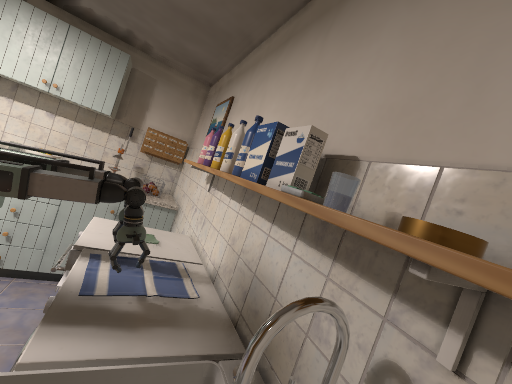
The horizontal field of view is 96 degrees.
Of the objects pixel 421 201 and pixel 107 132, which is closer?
pixel 421 201

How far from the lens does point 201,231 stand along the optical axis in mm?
1479

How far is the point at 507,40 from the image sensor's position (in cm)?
39.5

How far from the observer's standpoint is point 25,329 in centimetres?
147.3

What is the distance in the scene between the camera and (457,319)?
1.088ft

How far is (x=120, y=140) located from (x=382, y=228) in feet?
9.028

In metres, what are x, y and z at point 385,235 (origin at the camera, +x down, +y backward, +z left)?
(0.050, -0.267, -0.149)

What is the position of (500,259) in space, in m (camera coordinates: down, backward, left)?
(0.094, -0.324, -0.342)

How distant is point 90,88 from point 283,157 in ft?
7.194

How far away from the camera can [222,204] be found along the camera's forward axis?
129.9 cm

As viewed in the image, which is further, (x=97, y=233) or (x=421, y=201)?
(x=97, y=233)

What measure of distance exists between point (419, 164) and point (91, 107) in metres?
2.469

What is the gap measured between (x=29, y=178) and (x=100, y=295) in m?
0.403

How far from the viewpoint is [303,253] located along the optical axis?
25.70 inches

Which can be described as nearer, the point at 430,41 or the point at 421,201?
the point at 421,201

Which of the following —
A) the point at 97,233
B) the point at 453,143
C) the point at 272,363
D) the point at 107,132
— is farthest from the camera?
the point at 107,132

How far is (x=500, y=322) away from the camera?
0.307 meters

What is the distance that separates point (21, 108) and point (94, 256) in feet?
6.856

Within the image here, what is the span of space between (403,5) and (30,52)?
2538 millimetres

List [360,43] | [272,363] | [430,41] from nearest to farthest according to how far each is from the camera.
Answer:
[430,41], [272,363], [360,43]

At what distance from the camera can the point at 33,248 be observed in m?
1.834

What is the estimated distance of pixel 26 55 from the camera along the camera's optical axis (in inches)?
71.12

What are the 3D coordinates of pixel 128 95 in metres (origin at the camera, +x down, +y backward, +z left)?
(-1.004, -2.412, 1.327)
